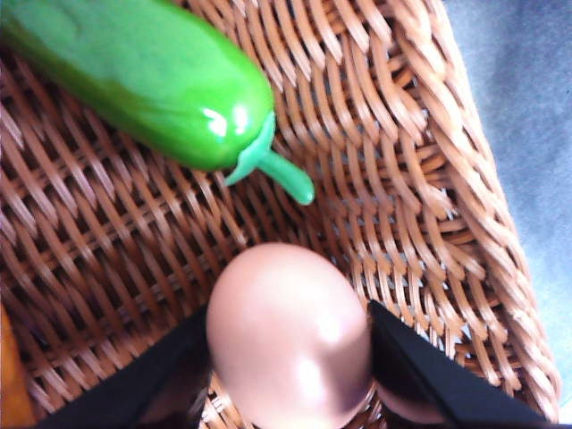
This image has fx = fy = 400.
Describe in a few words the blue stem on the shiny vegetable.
The stem is green, not blue.

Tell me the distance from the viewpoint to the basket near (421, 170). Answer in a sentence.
That's 10.1 cm.

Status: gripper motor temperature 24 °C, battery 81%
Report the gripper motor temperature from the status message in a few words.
24 °C

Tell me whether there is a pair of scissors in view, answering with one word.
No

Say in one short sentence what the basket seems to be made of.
The basket seems to be made of woven wicker.

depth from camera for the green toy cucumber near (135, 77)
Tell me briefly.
8.4 cm or so.

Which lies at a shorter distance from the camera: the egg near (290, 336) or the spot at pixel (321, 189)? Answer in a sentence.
The egg near (290, 336) is the nearer one.

